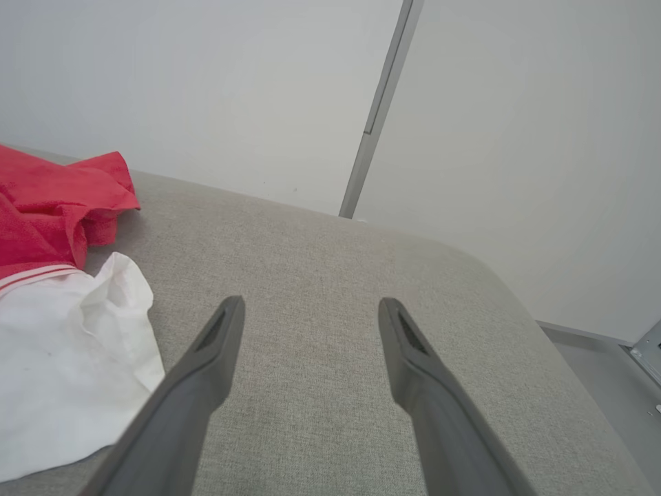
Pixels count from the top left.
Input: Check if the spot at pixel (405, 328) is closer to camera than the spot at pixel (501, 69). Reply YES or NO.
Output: YES
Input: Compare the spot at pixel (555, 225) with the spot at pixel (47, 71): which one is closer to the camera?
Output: the spot at pixel (47, 71)
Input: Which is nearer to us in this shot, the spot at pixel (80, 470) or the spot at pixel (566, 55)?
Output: the spot at pixel (80, 470)
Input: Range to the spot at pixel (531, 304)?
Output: 88.4 centimeters
